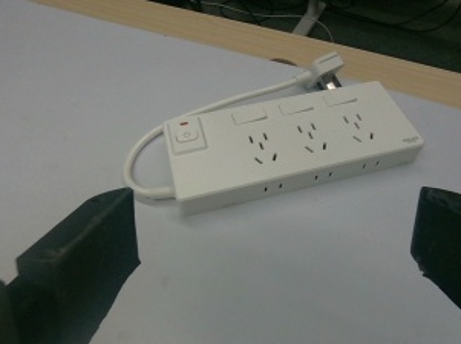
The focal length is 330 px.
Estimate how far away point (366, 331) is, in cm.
22.1
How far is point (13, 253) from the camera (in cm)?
25.1
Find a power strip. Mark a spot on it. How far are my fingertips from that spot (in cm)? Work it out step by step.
Where the fingertips would meet: pixel (269, 202), depth ≈ 11.2 cm
Power strip: pixel (262, 149), depth ≈ 27.9 cm
Forward = object depth - fingertip depth = 27.9 - 11.2 = 16.7 cm
Right of the fingertips ≈ 0.8 cm
Down from the fingertips ≈ -3.5 cm
Distance = √(forward² + right² + down²) = √(16.7² + 0.8² + (-3.5)²) = 17.1 cm
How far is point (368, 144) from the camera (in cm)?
28.1
